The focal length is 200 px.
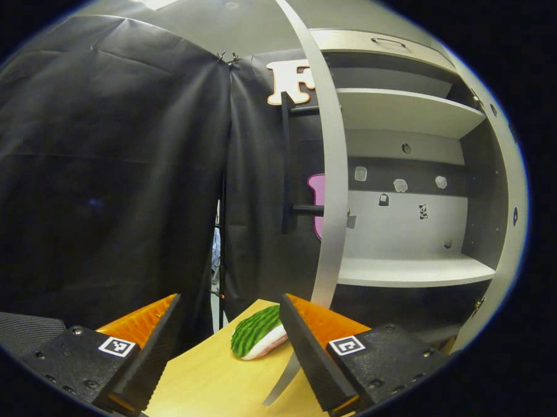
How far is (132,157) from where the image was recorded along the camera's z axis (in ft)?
1.235

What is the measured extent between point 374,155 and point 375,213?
0.656ft

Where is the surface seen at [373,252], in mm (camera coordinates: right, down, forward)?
(287, 141, 531)

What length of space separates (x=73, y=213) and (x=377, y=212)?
773 mm

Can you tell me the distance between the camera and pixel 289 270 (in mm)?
748

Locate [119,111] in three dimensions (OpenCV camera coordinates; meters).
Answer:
(-0.370, -0.286, 0.319)

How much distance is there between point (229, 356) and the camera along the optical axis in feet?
1.261

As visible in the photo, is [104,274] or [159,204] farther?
[159,204]

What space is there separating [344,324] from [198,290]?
739 mm

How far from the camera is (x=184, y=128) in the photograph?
53.1 cm

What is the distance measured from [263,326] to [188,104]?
801mm

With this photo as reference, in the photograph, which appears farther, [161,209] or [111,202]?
[161,209]

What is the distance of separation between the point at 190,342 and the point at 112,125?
1006 mm

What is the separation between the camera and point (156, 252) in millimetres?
451

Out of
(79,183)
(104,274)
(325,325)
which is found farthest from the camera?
(104,274)

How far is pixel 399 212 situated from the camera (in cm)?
51.8

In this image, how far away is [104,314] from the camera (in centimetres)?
28.6

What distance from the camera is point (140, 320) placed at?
2.79 inches

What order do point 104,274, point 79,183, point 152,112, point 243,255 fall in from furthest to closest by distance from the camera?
point 243,255
point 152,112
point 104,274
point 79,183

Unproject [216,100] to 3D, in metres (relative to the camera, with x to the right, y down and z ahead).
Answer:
(-0.223, -0.508, 0.676)

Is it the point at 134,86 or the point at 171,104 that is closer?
the point at 134,86

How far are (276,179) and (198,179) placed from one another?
0.286 m

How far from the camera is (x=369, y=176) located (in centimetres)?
55.8
